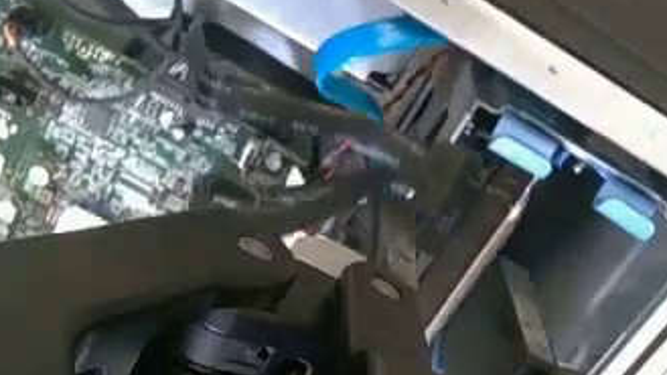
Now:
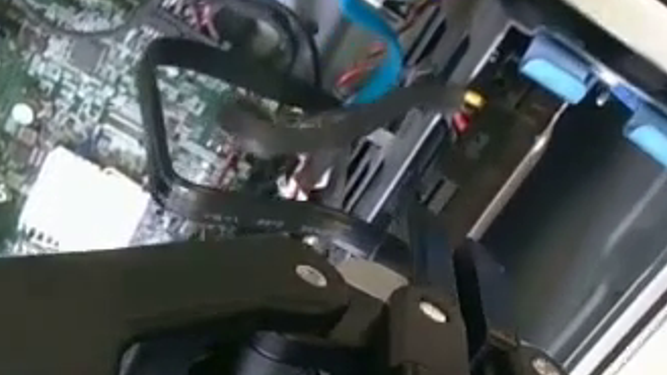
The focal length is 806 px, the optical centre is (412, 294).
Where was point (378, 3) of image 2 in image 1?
[363, 75]
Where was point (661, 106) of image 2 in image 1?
[629, 179]
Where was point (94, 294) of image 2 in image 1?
on the gripper
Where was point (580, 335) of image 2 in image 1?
out of view
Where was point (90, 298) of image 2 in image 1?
on the gripper
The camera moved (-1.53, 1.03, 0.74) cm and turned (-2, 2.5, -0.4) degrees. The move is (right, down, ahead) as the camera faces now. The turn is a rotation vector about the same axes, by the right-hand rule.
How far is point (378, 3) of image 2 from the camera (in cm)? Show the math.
In image 1: (363, 75)
Lens distortion: small
With the camera's turn undone = (363, 75) rotated by (2, -2.5, 0.4) degrees = (329, 43)
Shift in x = 329 − 378 = -49 px
Pixels from centre = 329 − 412 = -83 px
Depth = (focal length × move right − pixels from centre × move ahead) ÷ shift = (806 × (-1.53) − (-83) × 0.74) ÷ (-49) = (-1233.18 − (-61.42)) ÷ (-49) = -1171.76 ÷ (-49) = 23.9 cm
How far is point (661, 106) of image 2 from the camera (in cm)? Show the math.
In image 1: (629, 179)
Lens distortion: small
With the camera's turn undone = (629, 179) rotated by (2, -2.5, 0.4) degrees = (594, 153)
Shift in x = 594 − 661 = -67 px
Pixels from centre = 594 − 412 = 182 px
Depth = (focal length × move right − pixels from centre × move ahead) ÷ shift = (806 × (-1.53) − 182 × 0.74) ÷ (-67) = (-1233.18 − 134.68) ÷ (-67) = -1367.86 ÷ (-67) = 20.4 cm
